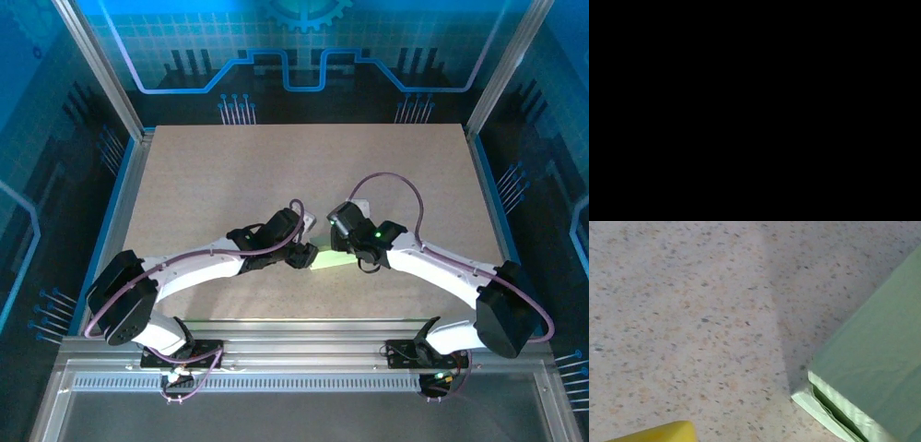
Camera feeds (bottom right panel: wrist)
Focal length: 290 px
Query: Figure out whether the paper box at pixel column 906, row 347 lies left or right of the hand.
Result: From what I can see, right.
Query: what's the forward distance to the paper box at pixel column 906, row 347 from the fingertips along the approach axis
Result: I'd say 0.6 cm.
